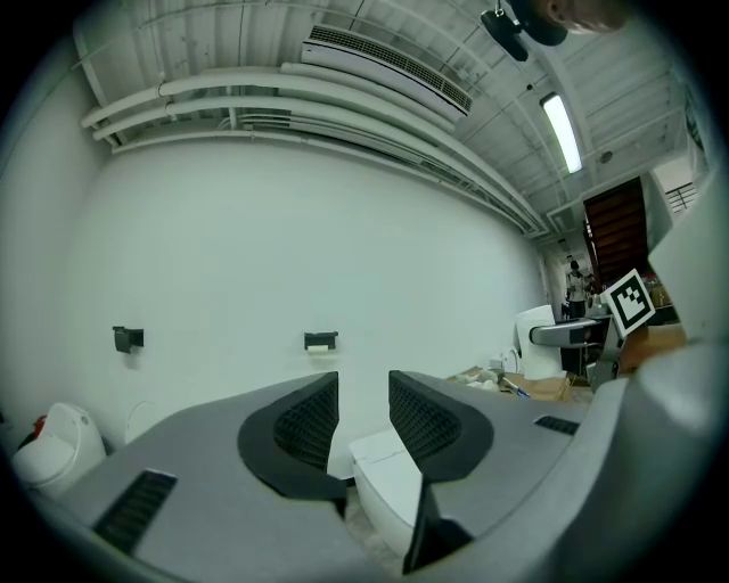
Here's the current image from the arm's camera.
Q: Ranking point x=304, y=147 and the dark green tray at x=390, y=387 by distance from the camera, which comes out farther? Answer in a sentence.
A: This photo doesn't show any dark green tray.
Q: Distance of point x=457, y=352 from the lens? Answer in a sentence.
A: That's 1.4m.
Q: Which lies at a shorter distance from the camera: the holder at x=321, y=339 or point x=440, y=152? Answer in a sentence.
A: The holder at x=321, y=339 is the nearer one.
Q: How far back from the lens is point x=522, y=306? Tell me briefly.
A: 2.0m.
